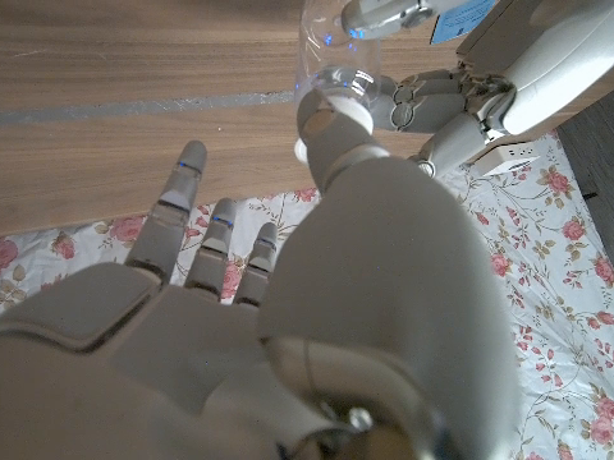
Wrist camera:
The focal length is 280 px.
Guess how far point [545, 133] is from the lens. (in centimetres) 87.4 cm
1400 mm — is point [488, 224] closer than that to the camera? Yep
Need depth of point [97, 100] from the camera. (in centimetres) 28.1 cm
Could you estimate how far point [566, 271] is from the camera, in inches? 33.6 in
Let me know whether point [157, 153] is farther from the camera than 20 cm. Yep
